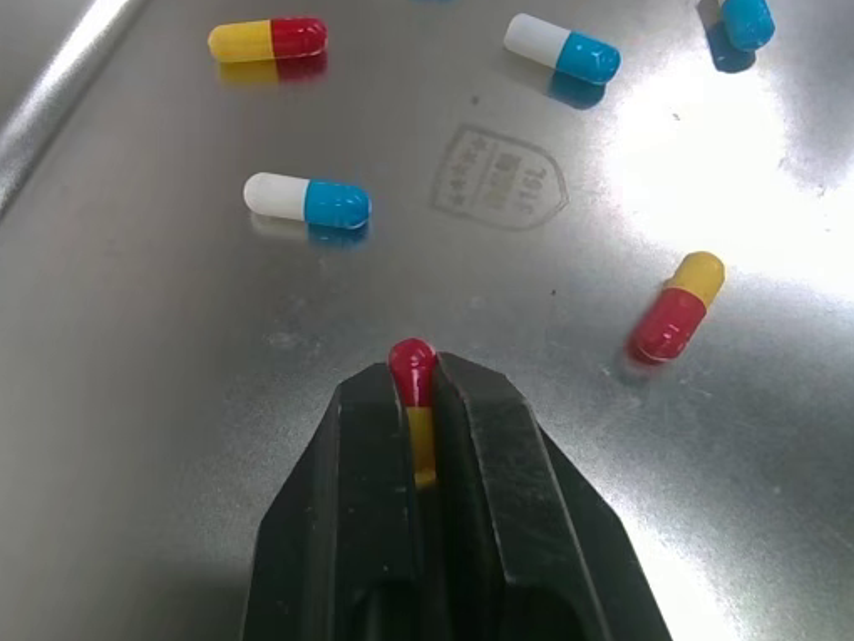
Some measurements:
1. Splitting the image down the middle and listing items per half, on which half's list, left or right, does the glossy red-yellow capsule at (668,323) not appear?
left
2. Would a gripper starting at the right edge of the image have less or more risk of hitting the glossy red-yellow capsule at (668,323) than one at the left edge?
more
